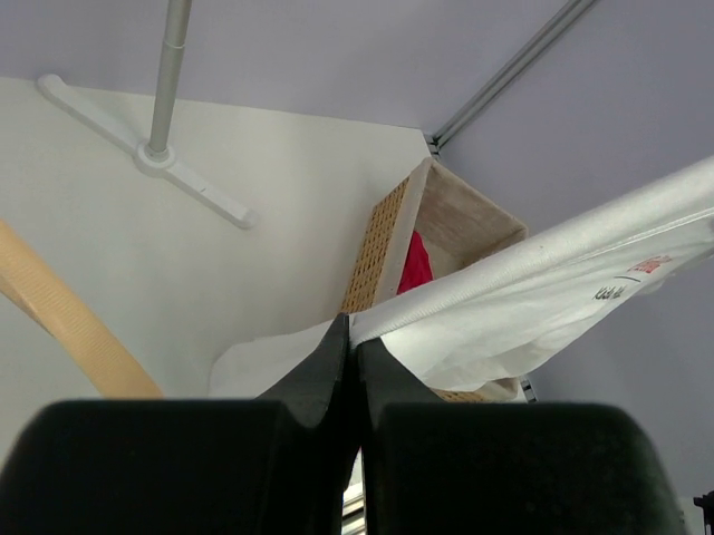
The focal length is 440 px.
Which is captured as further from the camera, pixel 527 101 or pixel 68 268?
pixel 527 101

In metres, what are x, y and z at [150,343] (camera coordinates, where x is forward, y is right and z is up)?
(0.581, -0.281, -0.097)

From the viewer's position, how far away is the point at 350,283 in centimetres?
77.7

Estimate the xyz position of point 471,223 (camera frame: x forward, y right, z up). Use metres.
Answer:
(0.855, 0.221, 0.095)

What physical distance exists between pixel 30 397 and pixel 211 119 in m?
0.522

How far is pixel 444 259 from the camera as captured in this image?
36.72 inches

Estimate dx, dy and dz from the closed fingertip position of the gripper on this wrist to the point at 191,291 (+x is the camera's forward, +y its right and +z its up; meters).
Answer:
(0.490, -0.245, -0.010)

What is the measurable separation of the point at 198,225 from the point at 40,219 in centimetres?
20.5

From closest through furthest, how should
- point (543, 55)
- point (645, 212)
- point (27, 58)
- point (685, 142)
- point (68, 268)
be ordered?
point (645, 212) < point (68, 268) < point (27, 58) < point (685, 142) < point (543, 55)

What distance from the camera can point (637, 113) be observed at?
0.770m

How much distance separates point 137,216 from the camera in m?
0.647

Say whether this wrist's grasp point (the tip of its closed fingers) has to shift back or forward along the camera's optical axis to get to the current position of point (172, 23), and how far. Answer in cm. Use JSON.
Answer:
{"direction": "forward", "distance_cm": 31.8}

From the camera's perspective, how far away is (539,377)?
0.962m

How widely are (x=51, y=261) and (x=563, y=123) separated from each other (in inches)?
36.54

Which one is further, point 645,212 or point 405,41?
point 405,41

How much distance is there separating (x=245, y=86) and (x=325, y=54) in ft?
0.508

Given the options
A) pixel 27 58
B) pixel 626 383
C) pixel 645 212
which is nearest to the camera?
pixel 645 212

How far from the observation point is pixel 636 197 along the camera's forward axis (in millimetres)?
137

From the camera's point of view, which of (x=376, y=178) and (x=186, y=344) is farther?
(x=376, y=178)

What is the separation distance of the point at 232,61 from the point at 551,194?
678 millimetres

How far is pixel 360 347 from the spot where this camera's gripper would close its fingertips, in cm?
3.6

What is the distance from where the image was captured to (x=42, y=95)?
2.119ft

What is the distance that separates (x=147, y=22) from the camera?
0.619m

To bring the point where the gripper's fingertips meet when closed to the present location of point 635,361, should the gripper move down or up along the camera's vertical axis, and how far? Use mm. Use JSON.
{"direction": "down", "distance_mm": 148}

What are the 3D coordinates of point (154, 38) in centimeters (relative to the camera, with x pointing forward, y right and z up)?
(64.4, -30.6, 35.0)

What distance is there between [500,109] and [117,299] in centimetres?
87.5

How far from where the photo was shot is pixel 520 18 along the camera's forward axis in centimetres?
82.6
